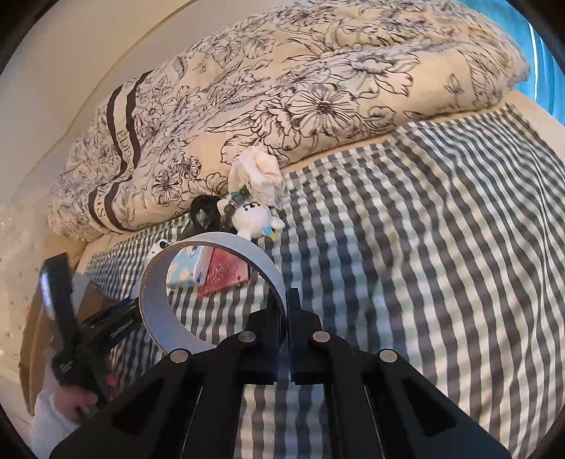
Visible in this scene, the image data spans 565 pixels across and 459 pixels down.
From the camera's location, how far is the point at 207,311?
21.4 centimetres

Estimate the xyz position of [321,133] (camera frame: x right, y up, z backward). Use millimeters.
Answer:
(49, 130, -250)

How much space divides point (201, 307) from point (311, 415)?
0.16 meters

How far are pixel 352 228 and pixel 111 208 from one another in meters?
0.47

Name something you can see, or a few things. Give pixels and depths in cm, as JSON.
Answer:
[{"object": "grey tape roll", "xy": [155, 300], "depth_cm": 12.3}]

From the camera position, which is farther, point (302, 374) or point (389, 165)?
point (389, 165)

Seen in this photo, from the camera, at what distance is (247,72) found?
35.9cm

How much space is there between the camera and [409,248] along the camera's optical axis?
0.15 meters

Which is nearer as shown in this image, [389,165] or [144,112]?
[389,165]

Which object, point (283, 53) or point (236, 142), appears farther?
point (283, 53)

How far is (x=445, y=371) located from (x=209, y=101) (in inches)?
22.43

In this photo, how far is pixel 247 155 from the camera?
0.24 meters

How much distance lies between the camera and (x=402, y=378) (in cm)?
5.2

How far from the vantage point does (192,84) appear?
1.442 feet

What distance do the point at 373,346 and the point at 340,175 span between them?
7.05 inches

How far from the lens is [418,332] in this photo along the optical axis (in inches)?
4.59

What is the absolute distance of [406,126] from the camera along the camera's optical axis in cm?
20.8

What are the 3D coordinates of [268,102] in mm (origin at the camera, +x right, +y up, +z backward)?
(-20, 185, -260)
